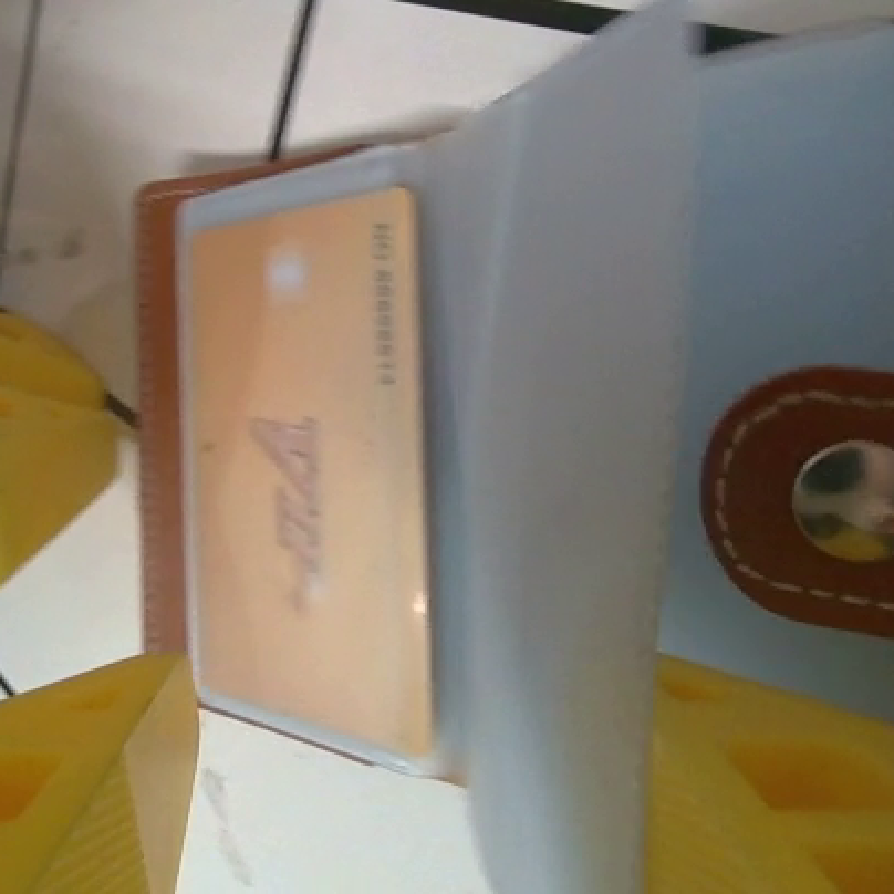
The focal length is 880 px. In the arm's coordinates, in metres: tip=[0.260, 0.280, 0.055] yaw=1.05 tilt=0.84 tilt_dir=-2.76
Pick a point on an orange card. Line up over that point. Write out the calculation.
Orange card: pixel (308, 463)
Spot straight below the gripper: (540, 631)
Error right in the picture: about -0.042 m
Error up in the picture: about 0.021 m
Picture right, in the arm's axes = (cos(yaw), sin(yaw)) = (cos(1.05), sin(1.05)) = (0.498, 0.867)
Picture up, in the arm's axes = (-sin(yaw), cos(yaw)) = (-0.867, 0.498)
Move = error right * picture right + error up * picture up = -0.042 * (0.498, 0.867) + 0.021 * (-0.867, 0.498) = (-0.039, -0.026) m
New position = tip + move = (0.260, 0.280) + (-0.039, -0.026) = (0.221, 0.254) m
Length of the move = sqrt((-0.039)^2 + (-0.026)^2) = 0.047 m
Lined up already (within 0.02 m)? 0.047 >= 0.02, so no
